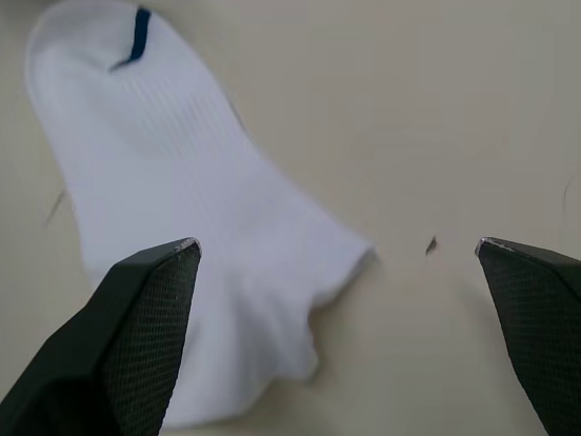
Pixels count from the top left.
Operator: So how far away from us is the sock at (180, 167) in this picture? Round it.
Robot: Approximately 17 cm
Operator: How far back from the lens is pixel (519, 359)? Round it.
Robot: Approximately 8 cm
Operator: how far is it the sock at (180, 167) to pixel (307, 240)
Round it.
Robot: Approximately 6 cm
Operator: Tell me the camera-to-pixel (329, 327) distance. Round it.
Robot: Approximately 13 cm
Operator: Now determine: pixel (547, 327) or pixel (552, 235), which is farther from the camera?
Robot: Pixel (552, 235)
